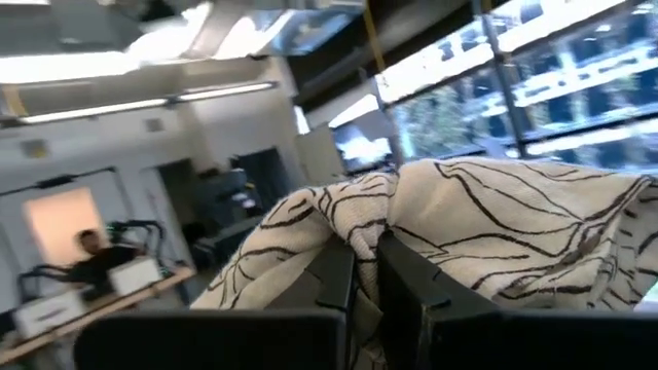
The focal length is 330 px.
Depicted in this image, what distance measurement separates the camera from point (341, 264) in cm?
7.6

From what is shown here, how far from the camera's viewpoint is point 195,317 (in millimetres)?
36

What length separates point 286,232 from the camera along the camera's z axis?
0.110 metres

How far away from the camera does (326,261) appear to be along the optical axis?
8.0 centimetres

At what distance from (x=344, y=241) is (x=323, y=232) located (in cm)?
1.4

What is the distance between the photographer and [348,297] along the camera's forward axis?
6.4 cm

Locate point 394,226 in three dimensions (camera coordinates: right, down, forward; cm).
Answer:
(2.0, 1.3, 10.9)

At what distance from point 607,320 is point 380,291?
5.8 cm

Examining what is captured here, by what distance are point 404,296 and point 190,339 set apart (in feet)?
0.148

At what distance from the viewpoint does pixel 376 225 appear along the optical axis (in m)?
0.101

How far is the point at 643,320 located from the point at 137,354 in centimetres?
5.4

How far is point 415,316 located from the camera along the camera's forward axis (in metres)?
0.062

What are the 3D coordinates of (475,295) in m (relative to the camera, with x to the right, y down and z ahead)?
(0.027, 0.020, 0.063)

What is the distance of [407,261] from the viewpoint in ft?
0.257

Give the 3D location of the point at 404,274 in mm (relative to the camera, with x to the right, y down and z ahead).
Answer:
(16, 19, 72)

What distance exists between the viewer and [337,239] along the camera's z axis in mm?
105
